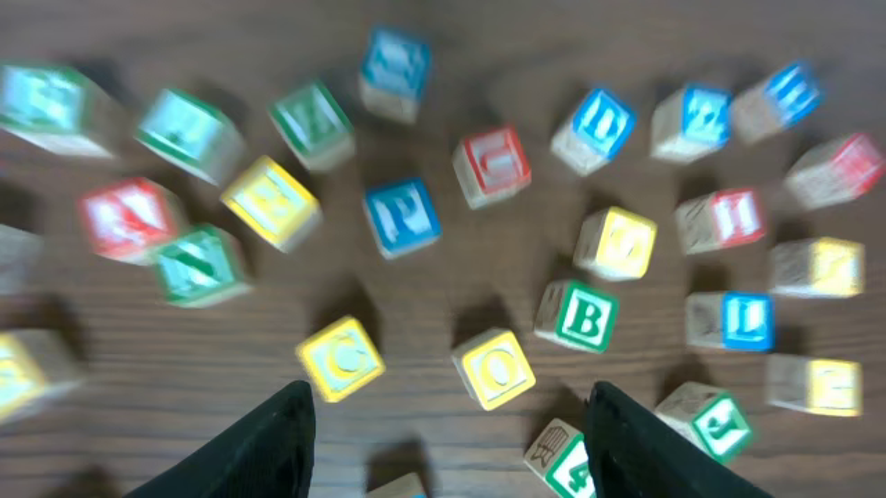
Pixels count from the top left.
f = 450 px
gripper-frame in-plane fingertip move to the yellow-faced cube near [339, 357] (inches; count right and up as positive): [-1.9, -2.6]
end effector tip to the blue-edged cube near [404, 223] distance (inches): 5.5
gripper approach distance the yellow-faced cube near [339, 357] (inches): 3.8
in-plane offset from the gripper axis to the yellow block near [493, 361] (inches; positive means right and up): [0.9, -3.0]
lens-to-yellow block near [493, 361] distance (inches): 8.8
